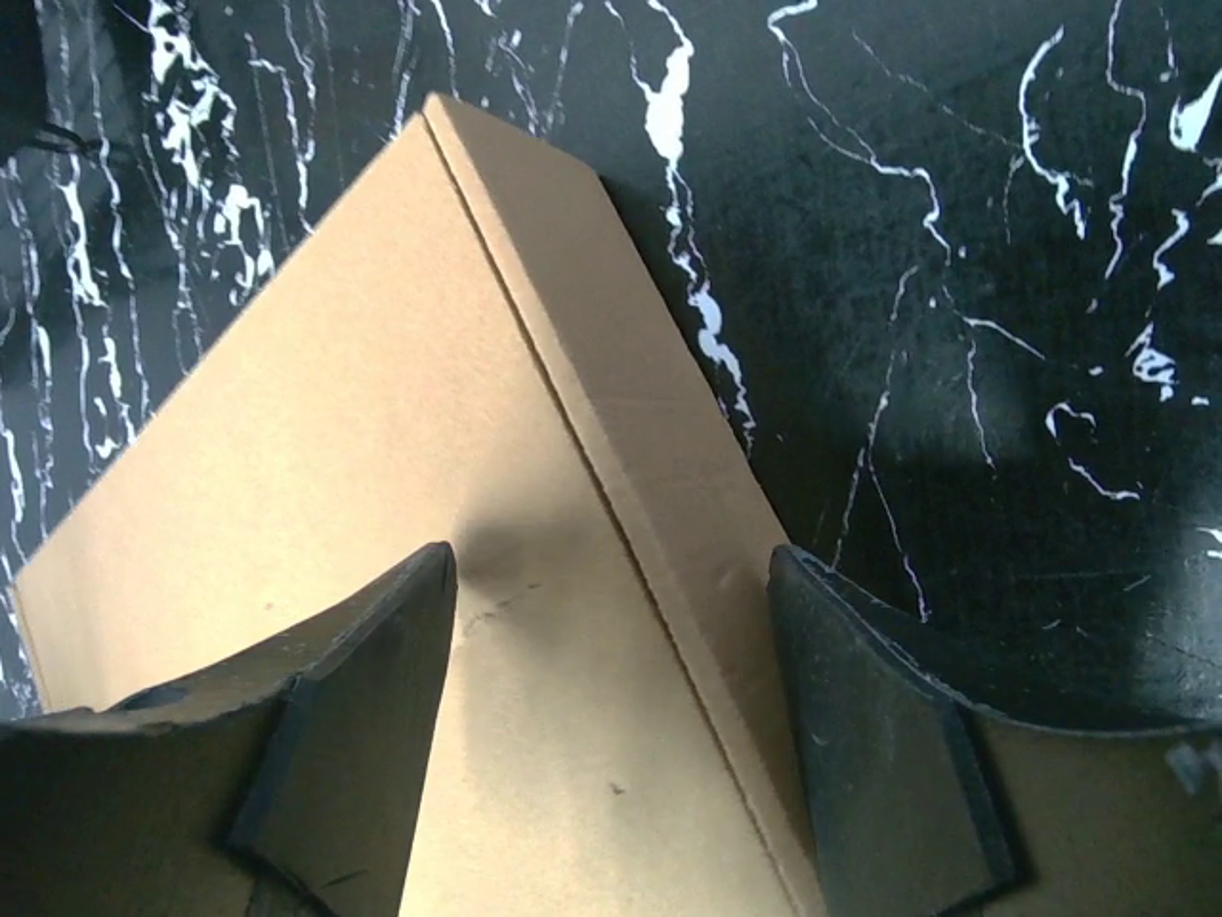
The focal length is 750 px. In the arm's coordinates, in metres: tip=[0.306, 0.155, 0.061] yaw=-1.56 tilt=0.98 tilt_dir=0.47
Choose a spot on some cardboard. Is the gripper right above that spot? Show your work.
Cardboard: at (464, 371)
Going straight down, the gripper lands at: (609, 564)
Error right in the image ≈ -0.025 m
Error up in the image ≈ 0.038 m
Image right, in the arm's axes = (cos(yaw), sin(yaw)) = (cos(-1.56), sin(-1.56)) = (0.011, -1.000)
Image up, in the arm's axes = (-sin(yaw), cos(yaw)) = (1.000, 0.011)
Move = error right × image right + error up × image up = -0.025 × (0.011, -1.000) + 0.038 × (1.000, 0.011) = (0.038, 0.025) m
New position = tip + move = (0.306, 0.155) + (0.038, 0.025) = (0.344, 0.180) m
Length of the move = √(0.038² + 0.025²) = 0.045 m
Lined up (within 0.02 m)? 0.045 ≥ 0.02, so no
